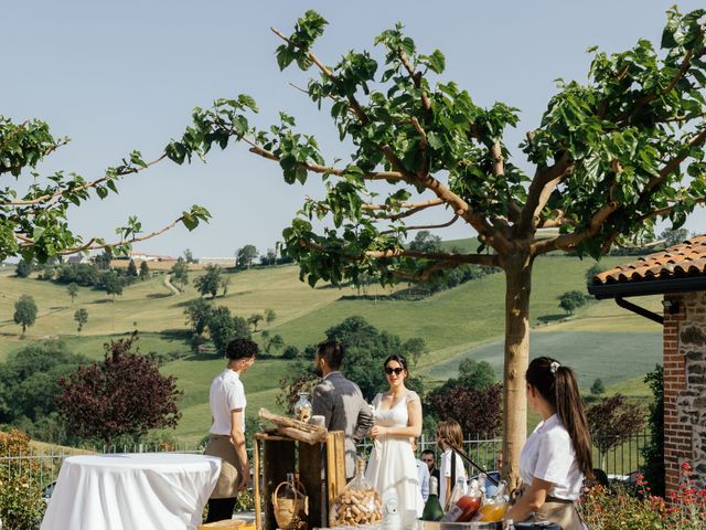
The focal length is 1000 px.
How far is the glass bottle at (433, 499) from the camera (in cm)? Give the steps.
Edge pixels: (434, 476), (425, 521)
Real size ≈ 23.3 cm
Apparent size = √((434 - 425)² + (521 - 476)²) = 46 px
Depth = focal length · real size / apparent size = 1000 · 23.3 / 46 = 506.5 cm
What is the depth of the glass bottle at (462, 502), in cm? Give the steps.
Edge pixels: (475, 481), (454, 522)
Real size ≈ 22.9 cm
Apparent size = √((475 - 454)² + (522 - 481)²) = 46 px
Depth = focal length · real size / apparent size = 1000 · 22.9 / 46 = 497.8 cm
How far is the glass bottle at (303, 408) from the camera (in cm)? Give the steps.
Edge pixels: (304, 391), (304, 422)
Real size ≈ 20.9 cm
Apparent size = 422 - 391 = 31 px
Depth = focal length · real size / apparent size = 1000 · 20.9 / 31 = 674.2 cm
